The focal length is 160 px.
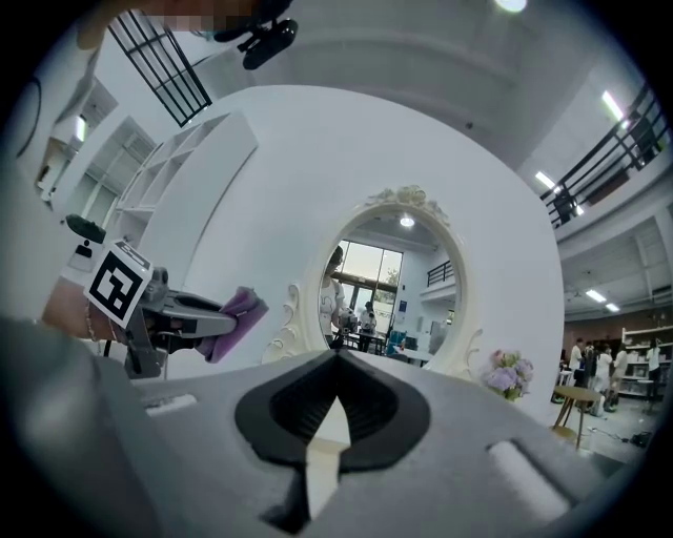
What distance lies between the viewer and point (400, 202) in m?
0.509

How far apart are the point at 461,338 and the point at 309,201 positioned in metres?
0.705

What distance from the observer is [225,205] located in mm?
632

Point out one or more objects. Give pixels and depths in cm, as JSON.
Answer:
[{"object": "cloth", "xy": [240, 314], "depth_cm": 20.6}]

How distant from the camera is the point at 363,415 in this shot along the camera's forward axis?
0.233 feet

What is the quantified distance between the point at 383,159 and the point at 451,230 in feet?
1.463

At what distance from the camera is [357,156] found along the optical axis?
25.18 inches

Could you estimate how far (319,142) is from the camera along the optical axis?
69.3cm

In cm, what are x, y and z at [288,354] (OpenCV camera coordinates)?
(-14.3, 24.2, 41.2)

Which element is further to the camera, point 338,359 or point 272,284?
point 272,284

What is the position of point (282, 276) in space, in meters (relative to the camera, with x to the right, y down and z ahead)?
(-0.187, 0.021, 0.510)

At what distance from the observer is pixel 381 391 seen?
61mm

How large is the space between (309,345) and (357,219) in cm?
41.9

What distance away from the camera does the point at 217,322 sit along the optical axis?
0.564 feet

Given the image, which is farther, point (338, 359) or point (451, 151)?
point (451, 151)

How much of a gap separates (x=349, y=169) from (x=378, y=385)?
73.8 centimetres

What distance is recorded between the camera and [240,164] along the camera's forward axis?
68.4cm
